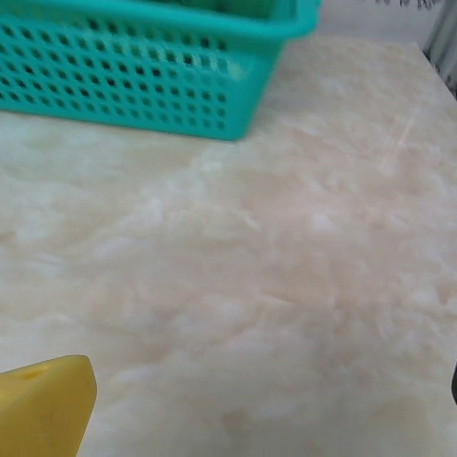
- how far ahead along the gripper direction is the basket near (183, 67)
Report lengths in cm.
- 19.2 centimeters.
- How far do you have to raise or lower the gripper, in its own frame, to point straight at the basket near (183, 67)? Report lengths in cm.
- 6.4 centimeters up.
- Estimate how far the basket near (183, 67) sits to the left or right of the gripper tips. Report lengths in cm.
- 6.0 centimeters left.
